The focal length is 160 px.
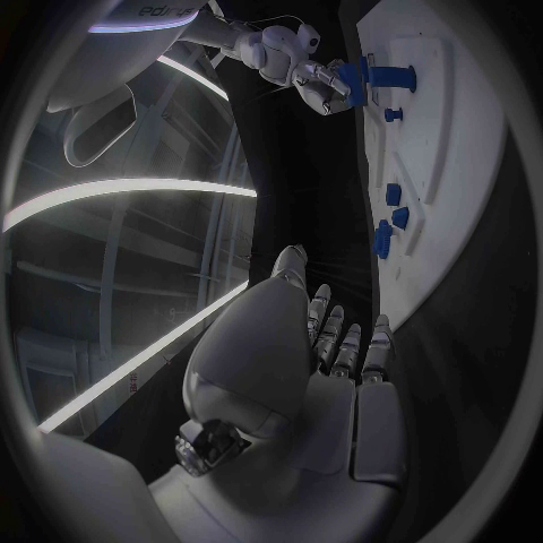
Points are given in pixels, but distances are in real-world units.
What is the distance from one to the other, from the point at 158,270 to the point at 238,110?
1.90 metres

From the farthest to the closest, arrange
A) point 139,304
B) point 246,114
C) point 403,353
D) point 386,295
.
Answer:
1. point 139,304
2. point 246,114
3. point 386,295
4. point 403,353

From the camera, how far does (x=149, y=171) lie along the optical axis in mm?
1599

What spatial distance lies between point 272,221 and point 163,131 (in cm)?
213.5

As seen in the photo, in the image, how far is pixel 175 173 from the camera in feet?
6.37

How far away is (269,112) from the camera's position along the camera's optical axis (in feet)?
3.57

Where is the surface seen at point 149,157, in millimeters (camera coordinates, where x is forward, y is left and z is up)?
(1553, 1815, 1348)

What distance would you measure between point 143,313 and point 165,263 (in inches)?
26.97

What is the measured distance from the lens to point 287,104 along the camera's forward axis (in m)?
0.99

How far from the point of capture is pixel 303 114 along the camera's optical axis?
39.44 inches

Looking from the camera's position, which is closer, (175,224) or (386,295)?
(386,295)

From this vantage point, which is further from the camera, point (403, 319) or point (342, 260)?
point (342, 260)

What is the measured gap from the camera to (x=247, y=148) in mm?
1421

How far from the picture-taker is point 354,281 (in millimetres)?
1079

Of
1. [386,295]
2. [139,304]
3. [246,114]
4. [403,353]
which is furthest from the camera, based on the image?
[139,304]

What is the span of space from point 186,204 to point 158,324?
1509mm

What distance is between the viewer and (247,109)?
3.704 feet

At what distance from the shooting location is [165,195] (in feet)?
5.74

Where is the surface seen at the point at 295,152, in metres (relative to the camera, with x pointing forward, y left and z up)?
(1.262, -0.211, 0.910)

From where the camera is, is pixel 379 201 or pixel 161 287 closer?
pixel 379 201

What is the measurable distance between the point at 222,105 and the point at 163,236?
238.5 centimetres

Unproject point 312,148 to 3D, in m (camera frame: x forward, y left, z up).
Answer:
(1.162, -0.350, 0.882)

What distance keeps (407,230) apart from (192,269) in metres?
2.51
